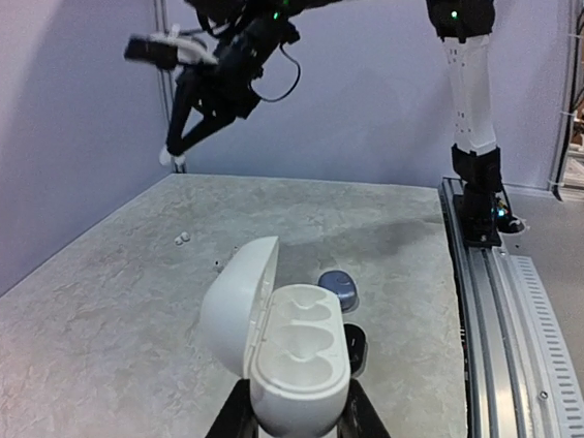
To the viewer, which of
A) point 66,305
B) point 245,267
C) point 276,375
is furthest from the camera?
point 66,305

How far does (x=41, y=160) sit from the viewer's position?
1.812ft

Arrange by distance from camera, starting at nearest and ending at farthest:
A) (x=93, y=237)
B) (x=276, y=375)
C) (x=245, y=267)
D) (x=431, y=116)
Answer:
(x=276, y=375), (x=245, y=267), (x=93, y=237), (x=431, y=116)

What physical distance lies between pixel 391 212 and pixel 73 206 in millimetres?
652

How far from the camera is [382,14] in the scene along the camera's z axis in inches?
26.38

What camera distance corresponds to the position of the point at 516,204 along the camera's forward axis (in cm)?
65.8

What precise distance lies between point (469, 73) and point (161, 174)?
0.801 metres

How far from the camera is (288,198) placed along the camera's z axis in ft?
2.453

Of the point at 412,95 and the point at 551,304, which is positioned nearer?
the point at 551,304

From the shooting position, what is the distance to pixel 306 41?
0.750 m

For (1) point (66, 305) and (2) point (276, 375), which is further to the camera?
(1) point (66, 305)

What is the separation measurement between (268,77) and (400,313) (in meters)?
0.646

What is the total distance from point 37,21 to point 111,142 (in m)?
0.330

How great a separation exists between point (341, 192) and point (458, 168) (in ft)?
0.887

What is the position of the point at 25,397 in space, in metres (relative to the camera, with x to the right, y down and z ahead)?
(-0.314, 0.211, 0.295)

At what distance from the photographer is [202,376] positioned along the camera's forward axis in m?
0.345

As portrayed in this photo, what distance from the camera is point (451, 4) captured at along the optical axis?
394 mm

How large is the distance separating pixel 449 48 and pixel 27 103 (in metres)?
0.729

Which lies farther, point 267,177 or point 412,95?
point 267,177

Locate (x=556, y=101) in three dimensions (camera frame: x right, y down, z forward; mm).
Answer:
(610, -269, 622)

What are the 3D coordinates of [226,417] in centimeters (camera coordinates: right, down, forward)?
(-1.5, 4.7, 7.3)

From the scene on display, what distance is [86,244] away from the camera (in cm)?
61.1

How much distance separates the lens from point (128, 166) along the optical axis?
0.801 metres
